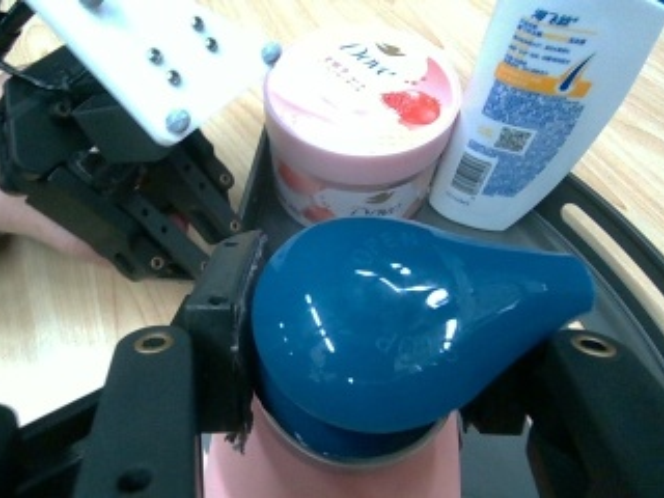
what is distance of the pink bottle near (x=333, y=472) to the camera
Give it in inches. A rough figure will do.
approximately 3 in
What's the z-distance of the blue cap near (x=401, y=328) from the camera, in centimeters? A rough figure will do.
approximately 7 cm
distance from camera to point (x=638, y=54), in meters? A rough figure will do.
approximately 0.17 m
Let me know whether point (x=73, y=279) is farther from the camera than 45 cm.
no
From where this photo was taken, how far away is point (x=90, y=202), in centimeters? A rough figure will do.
approximately 16 cm
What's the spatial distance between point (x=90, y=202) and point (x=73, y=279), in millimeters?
approximately 101 mm
